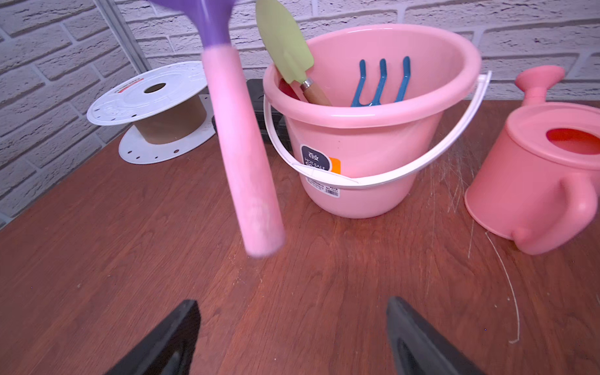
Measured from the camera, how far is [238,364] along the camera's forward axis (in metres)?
0.232

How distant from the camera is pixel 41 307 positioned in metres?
0.312

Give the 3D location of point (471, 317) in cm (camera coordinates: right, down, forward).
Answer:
(17.6, 12.5, 23.0)

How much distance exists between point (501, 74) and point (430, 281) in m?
0.487

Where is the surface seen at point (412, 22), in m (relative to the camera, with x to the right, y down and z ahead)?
(0.240, -0.331, 0.476)

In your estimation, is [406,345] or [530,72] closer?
[406,345]

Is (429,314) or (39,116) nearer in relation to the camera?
(429,314)

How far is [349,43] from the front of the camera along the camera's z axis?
0.989ft

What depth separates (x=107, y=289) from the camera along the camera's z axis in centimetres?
31.4

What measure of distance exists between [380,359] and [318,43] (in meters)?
0.353

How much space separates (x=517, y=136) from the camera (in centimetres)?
21.6

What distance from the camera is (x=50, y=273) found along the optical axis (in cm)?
34.8

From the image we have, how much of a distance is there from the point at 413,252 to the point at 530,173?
0.135 metres

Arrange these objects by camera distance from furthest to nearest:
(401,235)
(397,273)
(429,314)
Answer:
(401,235) > (397,273) > (429,314)

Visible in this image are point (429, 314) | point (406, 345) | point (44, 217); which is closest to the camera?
point (406, 345)

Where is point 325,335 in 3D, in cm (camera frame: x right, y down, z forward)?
(2.7, 14.9, 23.7)

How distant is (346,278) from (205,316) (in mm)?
181

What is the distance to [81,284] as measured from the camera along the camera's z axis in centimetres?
32.6

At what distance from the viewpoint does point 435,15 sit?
0.462 meters

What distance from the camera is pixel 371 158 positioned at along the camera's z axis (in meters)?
0.202

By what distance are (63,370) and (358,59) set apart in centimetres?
52.2

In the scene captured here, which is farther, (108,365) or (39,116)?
(39,116)
